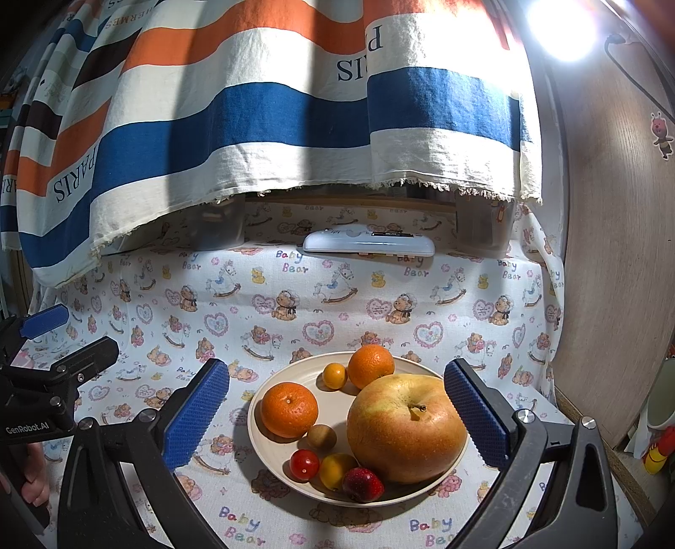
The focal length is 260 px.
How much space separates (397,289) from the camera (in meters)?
0.28

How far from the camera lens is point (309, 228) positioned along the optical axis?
37.2cm

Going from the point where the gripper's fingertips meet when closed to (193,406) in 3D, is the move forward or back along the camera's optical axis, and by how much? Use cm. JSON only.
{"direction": "back", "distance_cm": 5.9}

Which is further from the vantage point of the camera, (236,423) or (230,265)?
(230,265)

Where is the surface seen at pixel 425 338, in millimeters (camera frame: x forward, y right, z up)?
(295, 106, -65)

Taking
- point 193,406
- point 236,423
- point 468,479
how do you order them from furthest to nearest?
point 236,423 > point 468,479 > point 193,406

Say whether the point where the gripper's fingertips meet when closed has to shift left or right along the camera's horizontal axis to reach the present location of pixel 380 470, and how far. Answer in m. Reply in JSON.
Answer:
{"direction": "right", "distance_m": 0.026}

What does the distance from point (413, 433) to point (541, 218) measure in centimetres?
33.5

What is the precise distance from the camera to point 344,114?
10.55 inches

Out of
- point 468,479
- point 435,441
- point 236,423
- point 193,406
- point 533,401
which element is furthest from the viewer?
point 533,401

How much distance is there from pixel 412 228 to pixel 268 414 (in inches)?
12.38

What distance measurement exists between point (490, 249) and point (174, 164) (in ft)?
1.25

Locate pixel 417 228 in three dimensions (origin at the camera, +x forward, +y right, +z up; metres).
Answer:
(0.373, 0.122, 0.085)

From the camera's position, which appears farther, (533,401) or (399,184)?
(533,401)

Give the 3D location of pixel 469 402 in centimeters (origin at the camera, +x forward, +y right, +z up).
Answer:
(7.9, 4.8, -4.3)

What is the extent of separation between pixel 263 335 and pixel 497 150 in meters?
0.32

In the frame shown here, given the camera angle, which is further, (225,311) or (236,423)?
(225,311)

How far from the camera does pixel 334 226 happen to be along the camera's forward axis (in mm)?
370

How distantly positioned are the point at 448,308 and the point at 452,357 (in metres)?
0.06

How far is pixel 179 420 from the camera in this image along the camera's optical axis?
6.0cm

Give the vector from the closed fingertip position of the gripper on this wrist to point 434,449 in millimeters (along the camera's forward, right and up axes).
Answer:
(-11, 55, -58)

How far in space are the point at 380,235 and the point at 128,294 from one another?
368 millimetres

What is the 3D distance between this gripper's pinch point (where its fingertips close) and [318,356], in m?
0.17

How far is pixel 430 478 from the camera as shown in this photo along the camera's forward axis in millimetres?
130

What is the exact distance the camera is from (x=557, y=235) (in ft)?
0.85

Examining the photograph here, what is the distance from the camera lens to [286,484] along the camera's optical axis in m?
0.13

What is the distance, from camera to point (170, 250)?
29.5 centimetres
